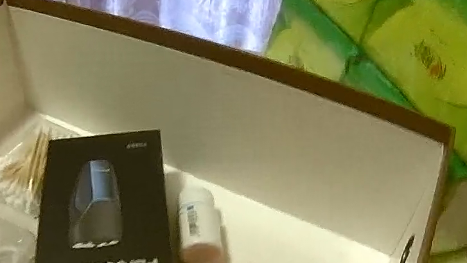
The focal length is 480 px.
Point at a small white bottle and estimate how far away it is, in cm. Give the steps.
Position in the image: (198, 218)
Edges: (179, 227), (221, 224)
Span in the image = √((221 − 179)² + (227 − 224)²) = 42 px
Actual span ≈ 2.7 cm
Distance from the camera = focal length × actual span ÷ span in the image = 480 × 2.7 ÷ 42 = 30.9 cm
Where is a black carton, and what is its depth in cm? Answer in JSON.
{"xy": [102, 238], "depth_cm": 25.8}
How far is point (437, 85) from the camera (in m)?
0.27
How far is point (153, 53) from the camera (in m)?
0.29
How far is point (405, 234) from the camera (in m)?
0.28
